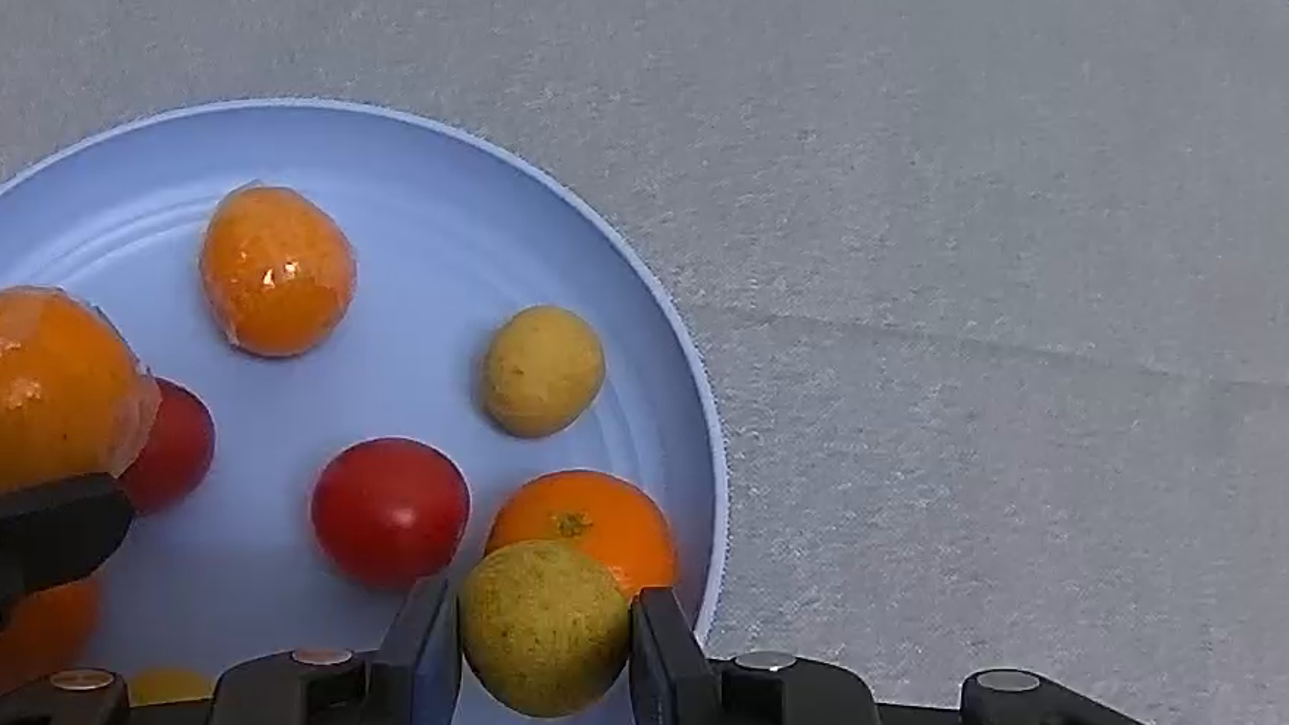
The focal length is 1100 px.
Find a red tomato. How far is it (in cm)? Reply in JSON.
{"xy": [391, 509], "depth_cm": 21.6}
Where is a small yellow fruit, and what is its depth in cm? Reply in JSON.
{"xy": [541, 369], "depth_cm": 24.0}
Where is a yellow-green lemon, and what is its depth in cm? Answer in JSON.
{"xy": [546, 628], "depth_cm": 13.5}
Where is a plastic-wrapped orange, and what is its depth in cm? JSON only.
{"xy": [24, 396], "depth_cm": 15.4}
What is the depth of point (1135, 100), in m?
0.333
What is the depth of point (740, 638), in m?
0.231
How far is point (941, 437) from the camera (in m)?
0.261
